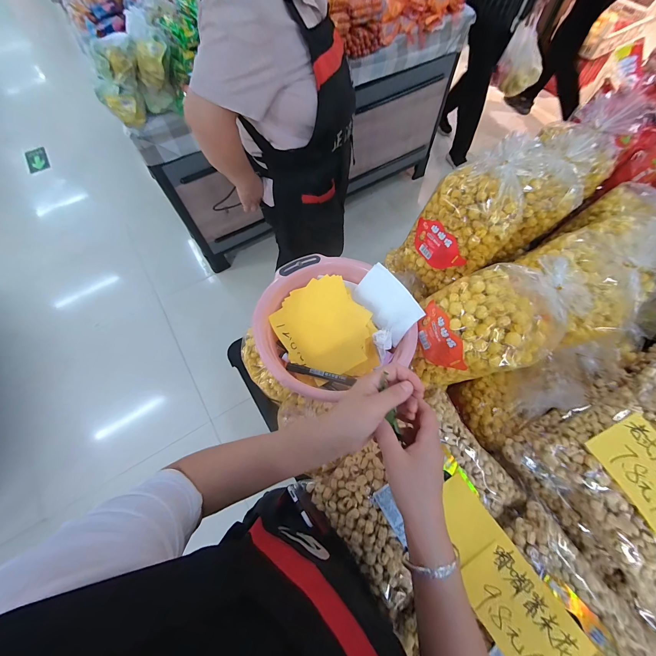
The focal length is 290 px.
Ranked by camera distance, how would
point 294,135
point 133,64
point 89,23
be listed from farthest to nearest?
point 89,23 > point 133,64 > point 294,135

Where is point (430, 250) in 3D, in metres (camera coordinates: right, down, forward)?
(0.204, -0.154, 0.575)

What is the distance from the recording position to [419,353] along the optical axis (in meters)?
0.51

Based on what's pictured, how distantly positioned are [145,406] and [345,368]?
7.465 feet

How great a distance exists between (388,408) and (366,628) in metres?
0.39

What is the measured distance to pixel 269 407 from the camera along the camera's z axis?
0.65 metres

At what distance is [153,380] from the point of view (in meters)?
2.25

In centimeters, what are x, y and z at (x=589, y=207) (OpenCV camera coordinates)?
(54.8, -25.2, 60.4)

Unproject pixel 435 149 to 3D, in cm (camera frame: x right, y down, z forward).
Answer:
(82.5, -137.0, 220.7)

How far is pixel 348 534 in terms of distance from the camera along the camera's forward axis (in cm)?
47.4

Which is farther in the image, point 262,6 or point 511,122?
point 511,122

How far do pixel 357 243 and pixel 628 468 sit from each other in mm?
1885

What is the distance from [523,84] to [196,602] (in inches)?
101.43

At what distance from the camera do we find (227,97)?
0.59 m

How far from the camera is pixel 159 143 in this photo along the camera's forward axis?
1055 millimetres

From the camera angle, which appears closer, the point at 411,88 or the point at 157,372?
the point at 411,88

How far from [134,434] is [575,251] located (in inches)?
103.96

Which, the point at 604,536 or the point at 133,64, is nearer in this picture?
the point at 604,536

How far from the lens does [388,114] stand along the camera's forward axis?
4.841 ft

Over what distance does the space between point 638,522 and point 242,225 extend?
67.28 inches

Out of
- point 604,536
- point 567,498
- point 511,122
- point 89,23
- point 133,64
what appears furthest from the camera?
point 511,122

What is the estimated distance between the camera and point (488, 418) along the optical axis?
554 mm

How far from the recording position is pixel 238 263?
1792 mm
